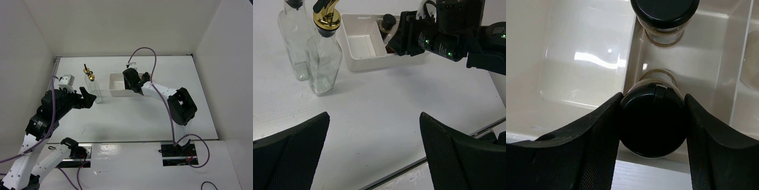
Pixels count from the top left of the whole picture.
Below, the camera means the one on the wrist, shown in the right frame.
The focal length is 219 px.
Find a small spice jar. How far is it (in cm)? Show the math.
Position in the image: (653, 122)
Endpoints: (621, 113), (683, 113)
Span in the image = 683 - 621 = 62 px
Real span ≈ 3.3 cm
Distance from the camera = focal length · real span / span in the image = 219 · 3.3 / 62 = 11.7 cm
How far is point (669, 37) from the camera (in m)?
0.17
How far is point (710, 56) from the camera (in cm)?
23.0
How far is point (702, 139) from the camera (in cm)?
8.0
